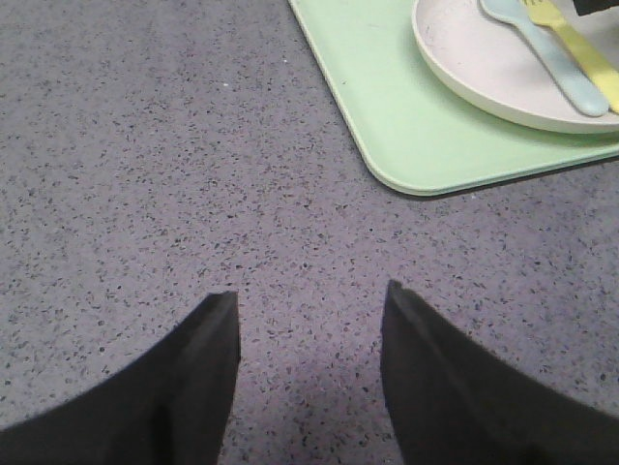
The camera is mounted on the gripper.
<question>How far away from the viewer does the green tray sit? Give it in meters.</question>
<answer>Somewhere near 0.316 meters.</answer>
